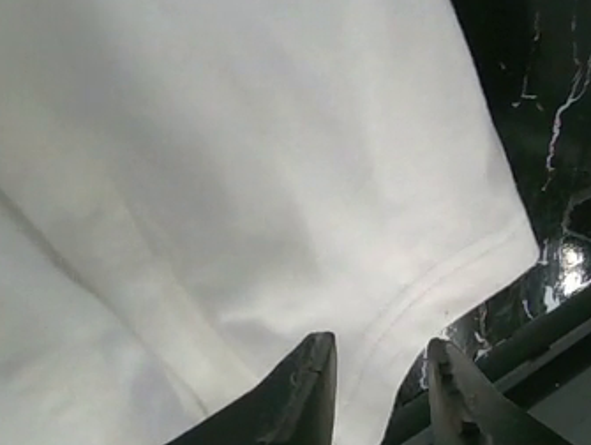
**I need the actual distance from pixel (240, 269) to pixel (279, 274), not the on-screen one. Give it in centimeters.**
Best guess: 1.1 centimeters.

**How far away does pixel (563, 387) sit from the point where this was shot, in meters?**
I'd estimate 0.279 meters.

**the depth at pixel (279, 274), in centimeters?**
Approximately 18.8 centimeters.

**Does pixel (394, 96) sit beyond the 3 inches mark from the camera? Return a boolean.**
true

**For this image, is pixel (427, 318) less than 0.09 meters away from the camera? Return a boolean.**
false

